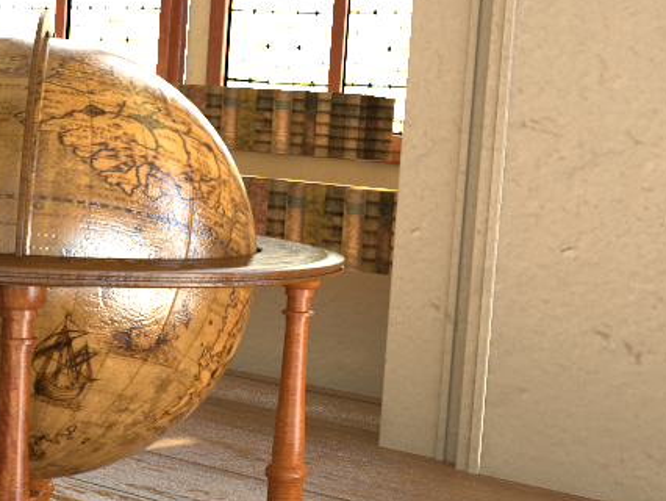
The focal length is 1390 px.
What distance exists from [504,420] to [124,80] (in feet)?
9.43

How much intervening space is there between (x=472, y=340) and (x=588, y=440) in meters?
0.60

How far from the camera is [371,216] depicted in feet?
19.6

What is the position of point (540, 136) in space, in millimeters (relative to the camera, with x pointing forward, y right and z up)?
(5109, 769, 421)

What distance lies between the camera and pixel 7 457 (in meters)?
2.39

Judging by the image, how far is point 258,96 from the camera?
634 centimetres

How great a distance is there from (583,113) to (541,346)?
88 centimetres

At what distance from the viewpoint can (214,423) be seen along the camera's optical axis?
5903 mm

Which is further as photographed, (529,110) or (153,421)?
(529,110)

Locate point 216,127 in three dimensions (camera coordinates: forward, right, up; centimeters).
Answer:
(649, -54, 57)

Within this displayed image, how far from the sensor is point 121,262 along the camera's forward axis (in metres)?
2.46

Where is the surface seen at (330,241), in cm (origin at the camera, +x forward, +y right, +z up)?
(611, -1, 4)

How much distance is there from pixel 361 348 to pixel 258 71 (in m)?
1.52

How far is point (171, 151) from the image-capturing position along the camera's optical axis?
2.67m

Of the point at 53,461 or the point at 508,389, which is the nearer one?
the point at 53,461

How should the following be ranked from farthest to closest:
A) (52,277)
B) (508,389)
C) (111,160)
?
(508,389)
(111,160)
(52,277)

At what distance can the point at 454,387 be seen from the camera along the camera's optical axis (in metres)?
5.46

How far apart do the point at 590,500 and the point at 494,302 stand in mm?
818

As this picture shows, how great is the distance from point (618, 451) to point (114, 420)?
2.73 metres

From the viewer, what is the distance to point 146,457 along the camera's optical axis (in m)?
5.21

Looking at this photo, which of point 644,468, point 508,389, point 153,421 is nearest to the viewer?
point 153,421

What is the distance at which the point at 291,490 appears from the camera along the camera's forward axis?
303 cm

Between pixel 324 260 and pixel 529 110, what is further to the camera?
pixel 529 110
